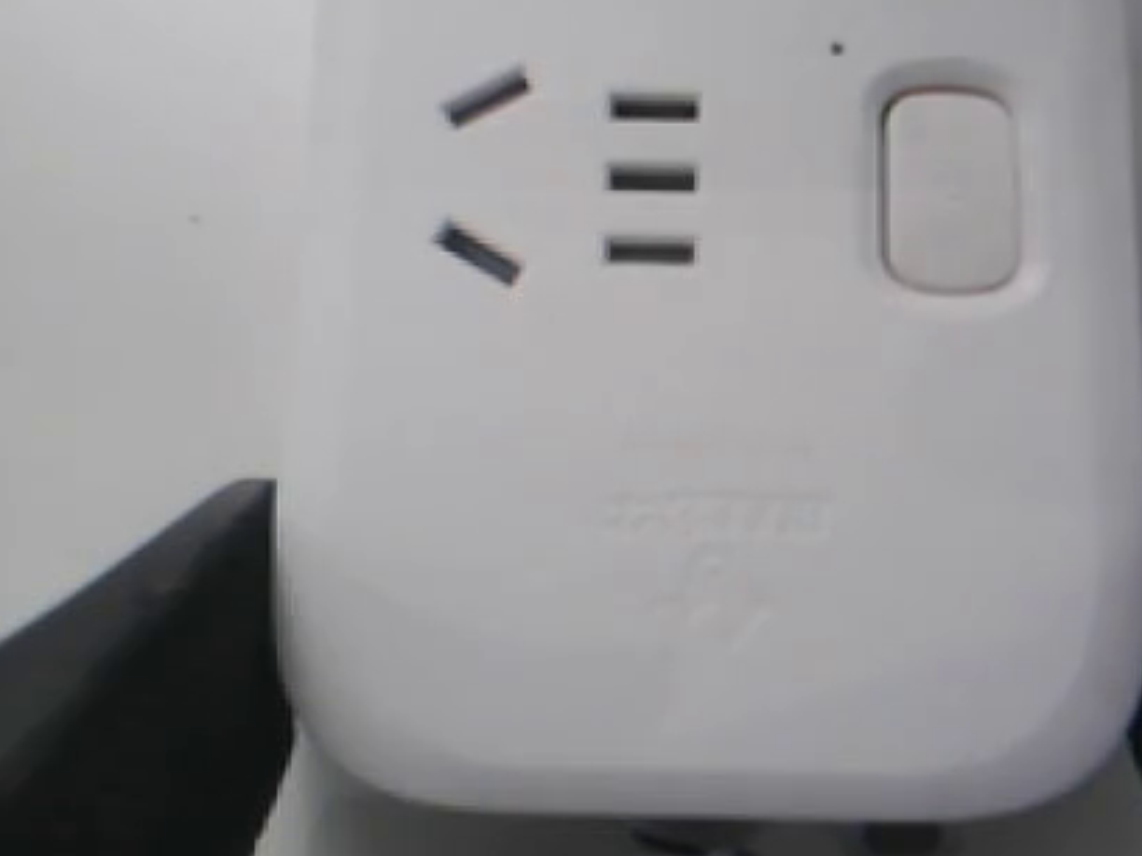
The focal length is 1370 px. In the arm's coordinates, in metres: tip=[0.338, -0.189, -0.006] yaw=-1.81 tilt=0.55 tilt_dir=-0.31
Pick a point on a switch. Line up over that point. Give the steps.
Switch: pixel (950, 188)
Where the gripper would land: (716, 629)
Gap right in the image ~ 0.018 m
Gap up in the image ~ 0.035 m
Image right, in the arm's axes = (cos(yaw), sin(yaw)) = (cos(-1.81), sin(-1.81)) = (-0.237, -0.972)
Image up, in the arm's axes = (-sin(yaw), cos(yaw)) = (0.972, -0.237)
Move = gap right * image right + gap up * image up = 0.018 * (-0.237, -0.972) + 0.035 * (0.972, -0.237) = (0.030, -0.026) m
Target = tip + move = (0.338, -0.189) + (0.030, -0.026) = (0.368, -0.215) m
Length of the move = sqrt(0.030**2 + (-0.026)**2) = 0.040 m
Lined up before the move (within 0.02 m)? 0.040 >= 0.02, so no
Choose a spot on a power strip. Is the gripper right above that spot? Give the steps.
Power strip: pixel (703, 353)
Where the gripper would land: (716, 629)
Gap right in the image ~ -0.001 m
Gap up in the image ~ 0.021 m
Image right, in the arm's axes = (cos(yaw), sin(yaw)) = (cos(-1.81), sin(-1.81)) = (-0.237, -0.972)
Image up, in the arm's axes = (-sin(yaw), cos(yaw)) = (0.972, -0.237)
Move = gap right * image right + gap up * image up = -0.001 * (-0.237, -0.972) + 0.021 * (0.972, -0.237) = (0.021, -0.004) m
Target = tip + move = (0.338, -0.189) + (0.021, -0.004) = (0.359, -0.193) m
Length of the move = sqrt(0.021**2 + (-0.004)**2) = 0.021 m
Lined up (within 0.02 m)? 0.021 >= 0.02, so no
